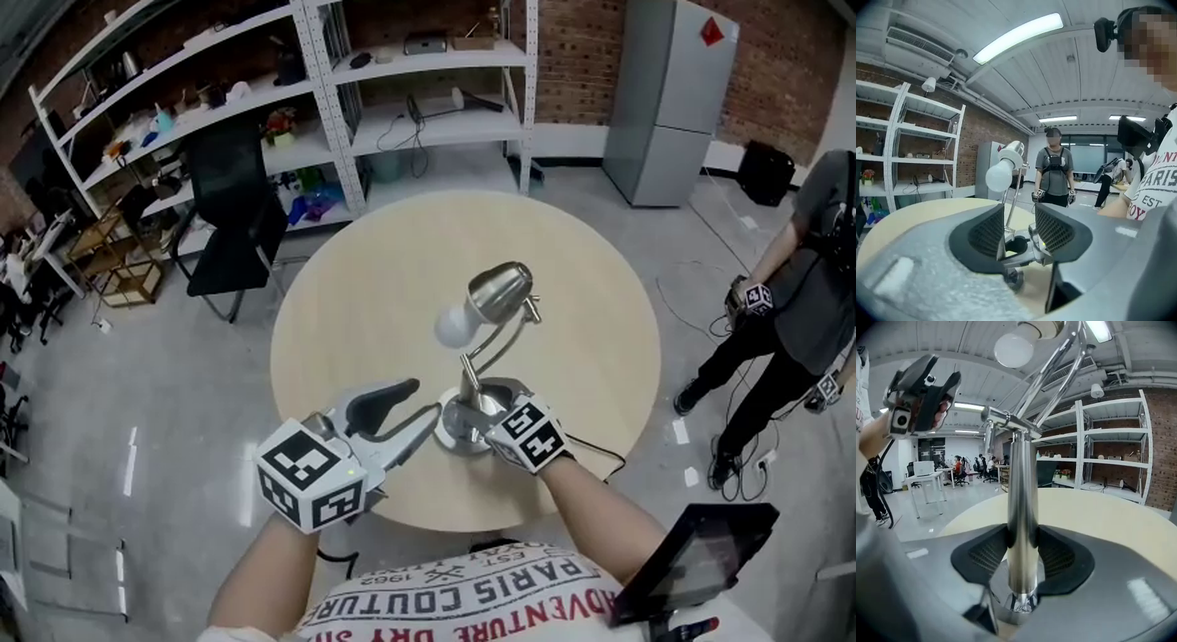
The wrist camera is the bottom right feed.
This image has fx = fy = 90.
<question>How much distance separates the camera from pixel (1061, 508)? I need it in centimetres.</question>
<answer>Roughly 40 cm.</answer>
<question>How much distance separates the camera from pixel (999, 486)? I need it in centimetres.</question>
<answer>Roughly 340 cm.</answer>
<question>How much distance separates the camera from pixel (963, 419)? I need it in centimetres.</question>
<answer>Roughly 337 cm.</answer>
